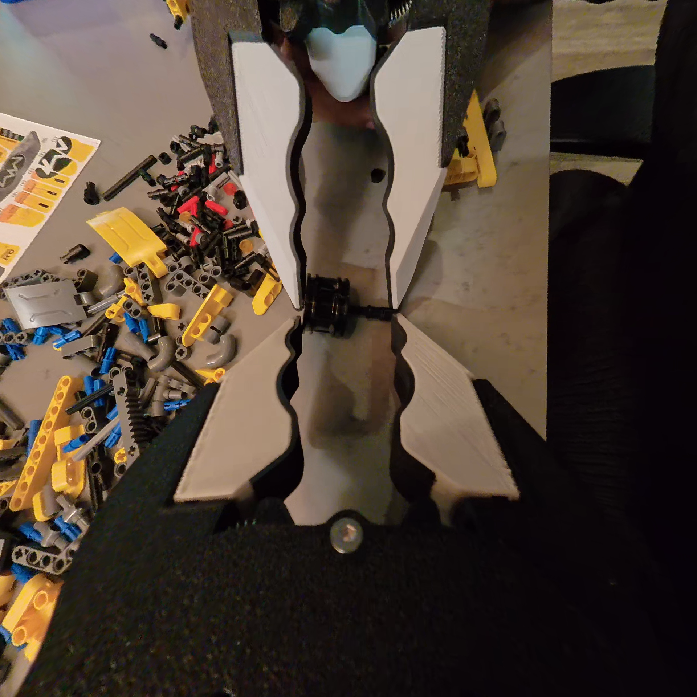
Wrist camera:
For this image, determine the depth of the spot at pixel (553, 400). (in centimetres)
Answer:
14.7 cm
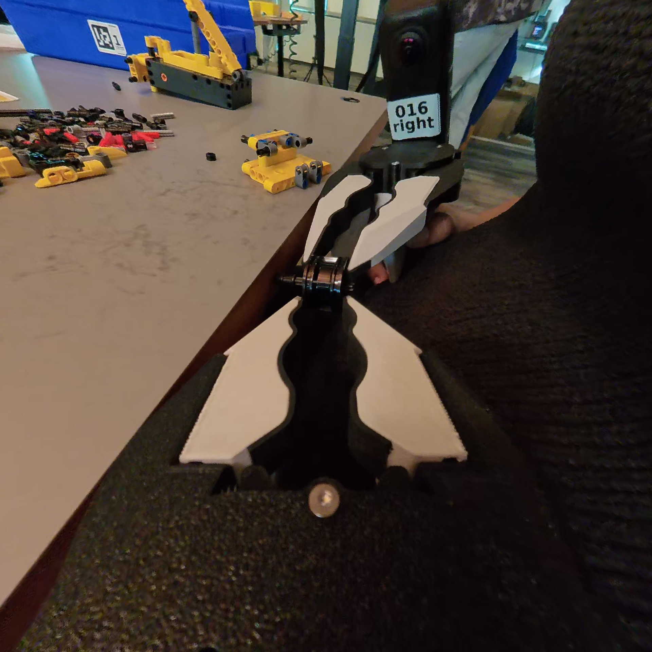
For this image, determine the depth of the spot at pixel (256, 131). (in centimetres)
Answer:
28.5 cm
